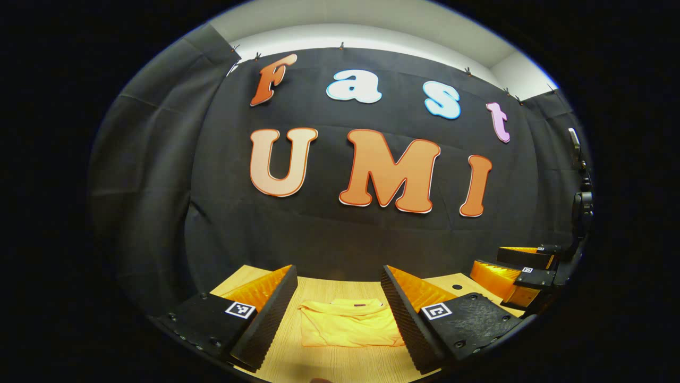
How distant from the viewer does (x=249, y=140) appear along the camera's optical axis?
25.19 inches

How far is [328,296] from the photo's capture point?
1.829ft

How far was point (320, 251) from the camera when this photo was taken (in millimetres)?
656

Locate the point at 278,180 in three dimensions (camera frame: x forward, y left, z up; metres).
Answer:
(0.639, 0.244, 0.066)

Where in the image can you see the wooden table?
(329, 364)

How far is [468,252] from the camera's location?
26.16 inches

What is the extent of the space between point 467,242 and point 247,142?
119.2cm

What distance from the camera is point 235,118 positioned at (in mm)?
618

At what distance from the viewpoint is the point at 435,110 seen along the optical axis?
0.589 metres

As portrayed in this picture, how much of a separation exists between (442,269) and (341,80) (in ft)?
3.756

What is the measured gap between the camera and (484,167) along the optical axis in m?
0.579

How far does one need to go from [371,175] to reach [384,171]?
56 mm

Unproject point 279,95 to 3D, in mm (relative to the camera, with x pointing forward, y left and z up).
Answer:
(618, 274, 514)

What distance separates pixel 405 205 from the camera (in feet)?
2.030

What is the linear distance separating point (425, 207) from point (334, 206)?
362 millimetres

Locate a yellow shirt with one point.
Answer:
(348, 324)
